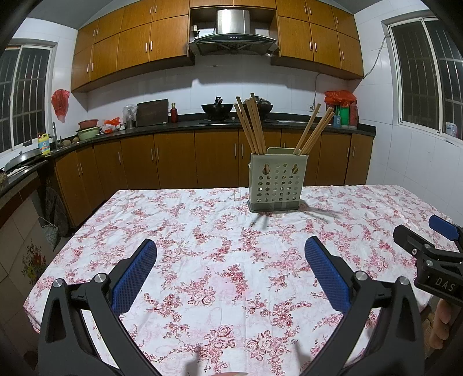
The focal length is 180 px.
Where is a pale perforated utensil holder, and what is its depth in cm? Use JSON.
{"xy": [277, 173], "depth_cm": 38.6}
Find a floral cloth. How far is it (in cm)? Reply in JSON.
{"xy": [232, 295], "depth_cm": 21.7}
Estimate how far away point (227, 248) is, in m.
0.31
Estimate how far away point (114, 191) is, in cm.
164.5
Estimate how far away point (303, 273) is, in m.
0.25
